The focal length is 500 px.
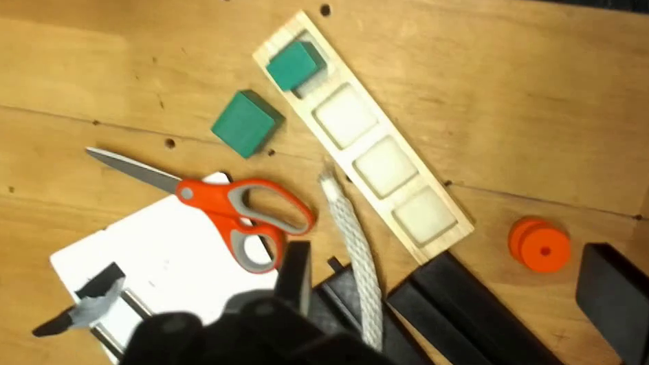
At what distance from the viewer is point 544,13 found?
0.353m

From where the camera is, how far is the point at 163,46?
0.425 meters

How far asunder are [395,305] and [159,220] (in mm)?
222

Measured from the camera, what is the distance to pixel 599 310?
14.2cm

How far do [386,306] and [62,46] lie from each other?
35.4 centimetres

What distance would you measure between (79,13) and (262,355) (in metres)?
0.419

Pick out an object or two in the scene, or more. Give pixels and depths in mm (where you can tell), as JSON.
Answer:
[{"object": "wooden tray", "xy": [367, 139], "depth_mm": 396}, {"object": "rope", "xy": [354, 238]}, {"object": "green block", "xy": [294, 65], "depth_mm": 377}, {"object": "white sheet", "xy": [179, 245], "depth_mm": 463}]

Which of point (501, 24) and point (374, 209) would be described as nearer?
point (501, 24)

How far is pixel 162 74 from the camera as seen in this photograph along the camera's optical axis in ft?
1.414

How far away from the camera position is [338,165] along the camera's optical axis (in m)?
0.413

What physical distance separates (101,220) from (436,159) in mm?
310

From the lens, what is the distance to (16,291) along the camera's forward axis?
1.708 ft

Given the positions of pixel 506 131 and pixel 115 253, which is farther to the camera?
pixel 115 253

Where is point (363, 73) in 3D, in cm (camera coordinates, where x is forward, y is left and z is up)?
(39.2, -3.0, 8.5)

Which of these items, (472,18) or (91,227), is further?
(91,227)

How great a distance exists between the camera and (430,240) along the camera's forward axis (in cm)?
40.5

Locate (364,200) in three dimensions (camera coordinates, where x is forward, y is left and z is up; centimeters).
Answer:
(41.5, -3.3, -1.5)

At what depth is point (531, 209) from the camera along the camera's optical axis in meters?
0.385
